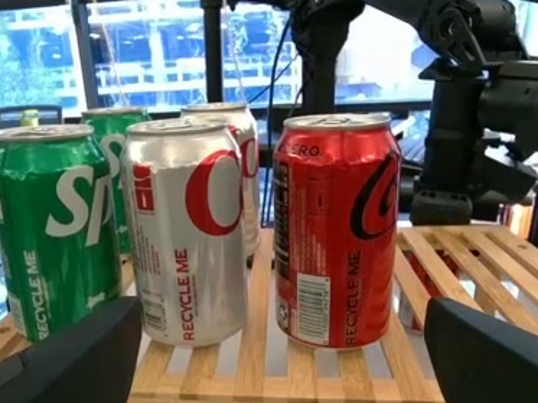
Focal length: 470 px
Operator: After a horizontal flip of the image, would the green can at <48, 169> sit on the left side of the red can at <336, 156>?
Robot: no
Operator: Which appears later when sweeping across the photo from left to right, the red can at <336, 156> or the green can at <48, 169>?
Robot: the red can
